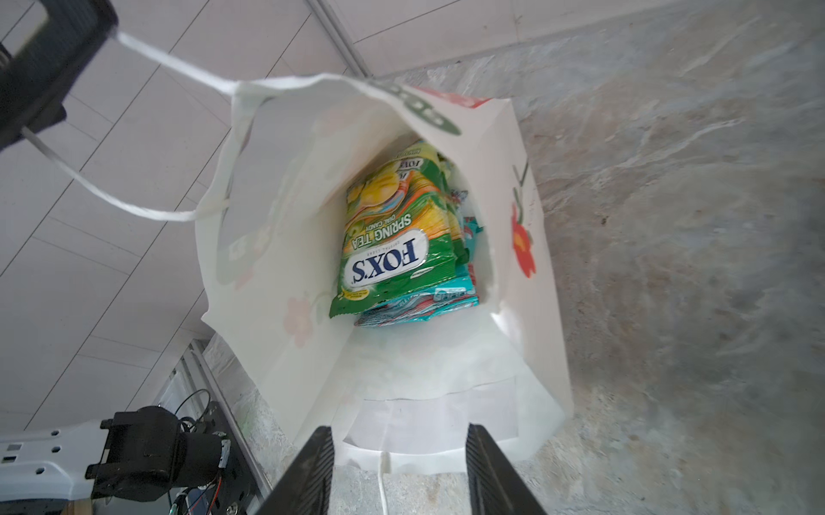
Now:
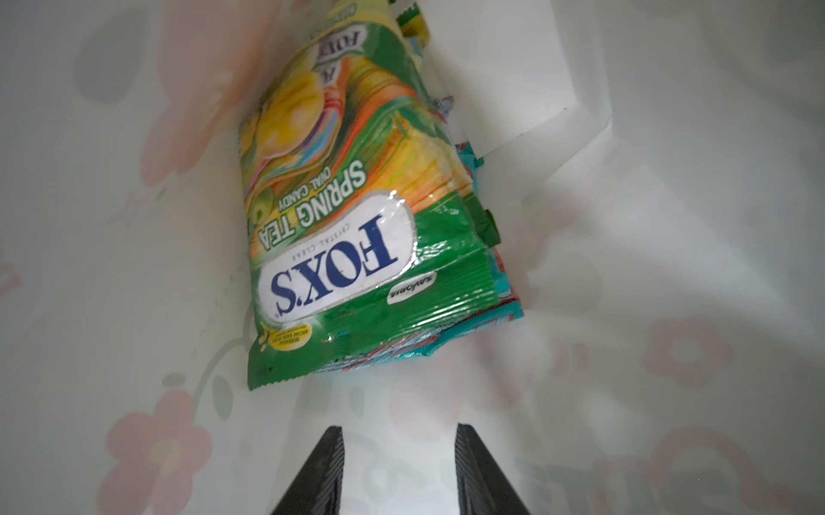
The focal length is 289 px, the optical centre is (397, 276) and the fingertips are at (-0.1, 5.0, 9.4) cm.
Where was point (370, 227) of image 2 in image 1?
[408, 243]
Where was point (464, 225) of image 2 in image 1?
[448, 247]
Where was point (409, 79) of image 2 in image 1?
[438, 184]
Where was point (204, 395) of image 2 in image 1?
[311, 308]
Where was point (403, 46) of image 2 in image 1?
[439, 169]
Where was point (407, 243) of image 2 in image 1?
[423, 252]
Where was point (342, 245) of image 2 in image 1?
[393, 251]
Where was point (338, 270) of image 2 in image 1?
[389, 262]
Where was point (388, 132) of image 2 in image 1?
[424, 204]
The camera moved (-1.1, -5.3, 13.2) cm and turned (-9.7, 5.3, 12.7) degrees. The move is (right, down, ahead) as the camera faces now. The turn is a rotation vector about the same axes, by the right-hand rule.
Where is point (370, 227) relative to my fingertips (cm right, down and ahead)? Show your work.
Same point in image 1: (408, 243)
Lens distortion: small
Without the rotation = (408, 243) rotated by (9.7, -5.3, -12.7) degrees = (368, 194)
Disparity in y = 194 − 227 = -33 px
Pixels from centre = 194 − 276 = -82 px
Depth = (focal length × move down − pixels from centre × move ahead) / disparity = (289 × (-5.3) − (-82) × 13.2) / (-33) = (-1531.7 − (-1082.4)) / (-33) = -449.3 / (-33) = 13.6 cm
Right of the camera = (x − centre x) × depth / focal length = (370 − 397) × 13.6 / 289 = -1.3 cm
Down from the camera = (y − centre y) × depth / focal length = (227 − 276) × 13.6 / 289 = -2.3 cm
From the fingertips = (right, down, depth) − fingertips = (-1.3, -2.3, 13.6) − (-0.1, 5.0, 9.4) = (-1.2, -7.3, 4.2) cm
Between the fingers? no
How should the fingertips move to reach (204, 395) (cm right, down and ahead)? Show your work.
Same point in image 1: (311, 308)
Lens distortion: small
Without the rotation = (311, 308) rotated by (9.7, -5.3, -12.7) degrees = (286, 281)
Disparity in y = 281 − 395 = -114 px
Pixels from centre = 281 − 276 = 5 px
Depth = (focal length × move down − pixels from centre × move ahead) / disparity = (289 × (-5.3) − 5 × 13.2) / (-114) = (-1531.7 − 66) / (-114) = -1597.7 / (-114) = 14.0 cm
Right of the camera ≈ -9.3 cm
Down from the camera ≈ 5.3 cm
From the fingertips = (right, down, depth) − fingertips = (-9.3, 5.3, 14.0) − (-0.1, 5.0, 9.4) = (-9.2, 0.3, 4.6) cm
Between the fingers? no
